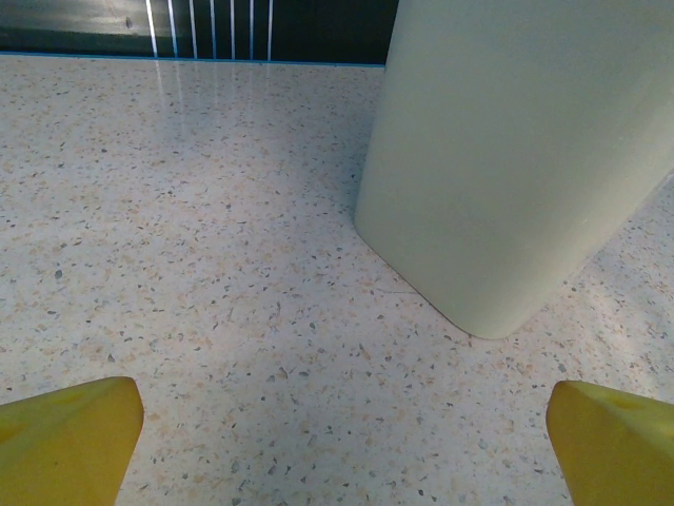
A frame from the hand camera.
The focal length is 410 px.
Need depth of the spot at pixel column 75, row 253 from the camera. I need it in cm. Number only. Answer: 20.9
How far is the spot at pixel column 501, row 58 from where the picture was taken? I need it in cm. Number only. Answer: 14.1
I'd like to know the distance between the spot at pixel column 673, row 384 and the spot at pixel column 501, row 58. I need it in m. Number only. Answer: 0.195
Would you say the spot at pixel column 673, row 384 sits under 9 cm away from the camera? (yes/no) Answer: No.
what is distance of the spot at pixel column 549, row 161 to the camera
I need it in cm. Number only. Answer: 14.4
